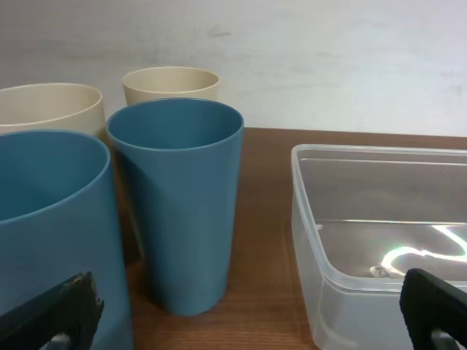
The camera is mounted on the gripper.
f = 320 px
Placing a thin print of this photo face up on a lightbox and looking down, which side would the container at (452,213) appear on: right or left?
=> right
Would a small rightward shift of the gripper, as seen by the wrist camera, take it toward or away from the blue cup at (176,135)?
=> away from
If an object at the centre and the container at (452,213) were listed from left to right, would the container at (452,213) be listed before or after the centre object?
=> after
